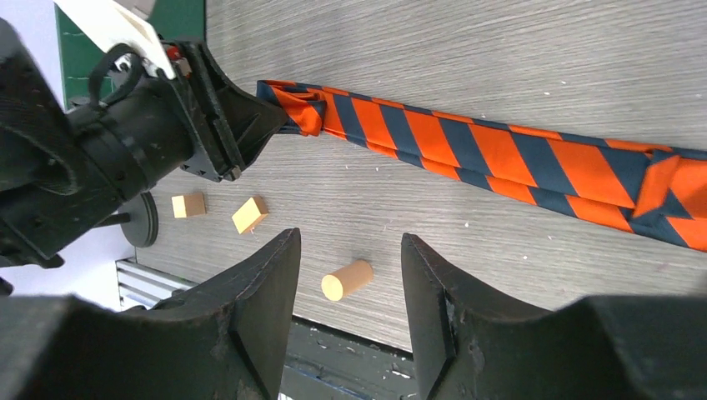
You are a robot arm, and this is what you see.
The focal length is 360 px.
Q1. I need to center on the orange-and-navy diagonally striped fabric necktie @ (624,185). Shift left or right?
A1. right

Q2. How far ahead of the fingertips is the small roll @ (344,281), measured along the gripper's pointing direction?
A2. ~66 millimeters

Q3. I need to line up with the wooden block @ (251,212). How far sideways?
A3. 121 millimeters to the left

